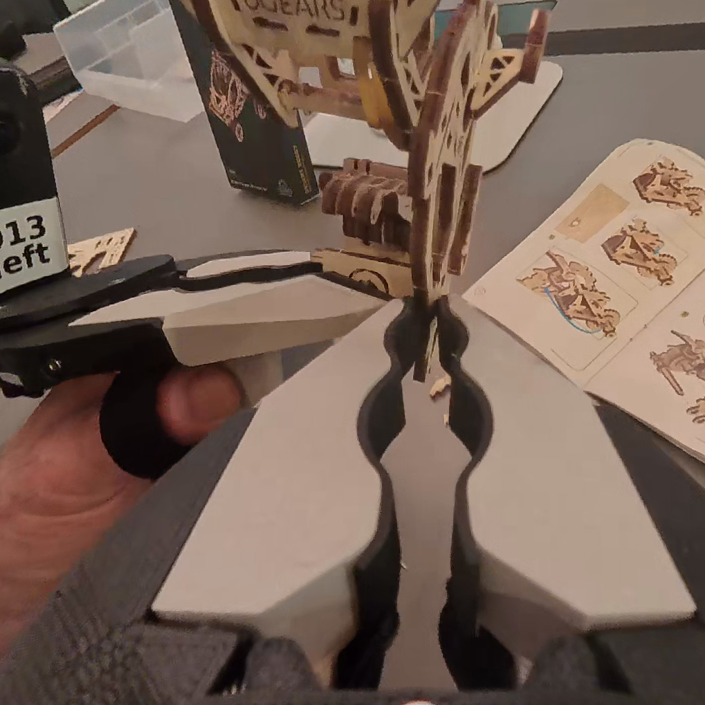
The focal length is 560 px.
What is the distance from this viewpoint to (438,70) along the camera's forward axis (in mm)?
104

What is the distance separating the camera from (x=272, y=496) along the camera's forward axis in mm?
80

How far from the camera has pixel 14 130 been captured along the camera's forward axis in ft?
0.700

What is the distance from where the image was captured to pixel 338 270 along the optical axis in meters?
0.162

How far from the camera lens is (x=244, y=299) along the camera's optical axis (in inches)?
6.37

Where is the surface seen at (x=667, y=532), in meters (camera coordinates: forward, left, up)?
(0.068, -0.042, -0.024)

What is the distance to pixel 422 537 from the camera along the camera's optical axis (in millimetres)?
248

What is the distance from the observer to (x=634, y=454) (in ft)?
0.263

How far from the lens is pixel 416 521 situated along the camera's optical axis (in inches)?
10.03

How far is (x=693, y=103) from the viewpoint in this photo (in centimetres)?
37.2
